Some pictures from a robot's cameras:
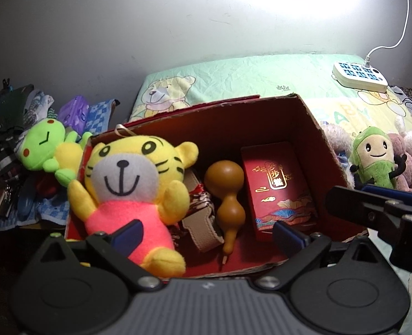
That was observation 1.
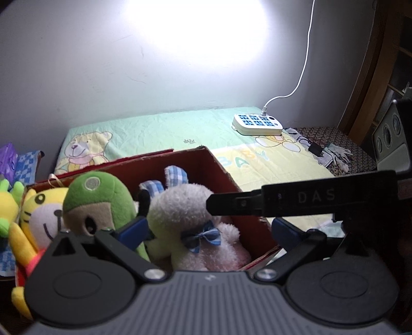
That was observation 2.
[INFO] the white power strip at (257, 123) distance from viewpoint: 61.1cm.
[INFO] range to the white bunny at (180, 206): 17.5cm.
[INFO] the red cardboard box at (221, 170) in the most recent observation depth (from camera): 26.2cm.
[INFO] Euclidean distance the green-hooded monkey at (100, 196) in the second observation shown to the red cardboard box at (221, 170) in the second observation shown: 16.5cm.
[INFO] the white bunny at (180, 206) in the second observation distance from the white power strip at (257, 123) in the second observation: 50.9cm.
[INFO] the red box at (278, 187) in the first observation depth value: 25.5cm.
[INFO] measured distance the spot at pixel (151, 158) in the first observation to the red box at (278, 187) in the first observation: 16.2cm.
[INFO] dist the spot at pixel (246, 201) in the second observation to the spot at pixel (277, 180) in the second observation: 36.7cm.
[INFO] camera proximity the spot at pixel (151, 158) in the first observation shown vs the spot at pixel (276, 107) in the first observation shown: The spot at pixel (151, 158) in the first observation shown.
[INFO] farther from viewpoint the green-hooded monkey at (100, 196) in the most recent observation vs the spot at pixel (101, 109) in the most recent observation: The spot at pixel (101, 109) in the most recent observation.
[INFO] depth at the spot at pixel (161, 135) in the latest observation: 53.7cm.
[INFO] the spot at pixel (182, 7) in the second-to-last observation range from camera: 43.6cm.
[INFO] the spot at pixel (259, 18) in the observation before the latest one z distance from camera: 46.5cm.
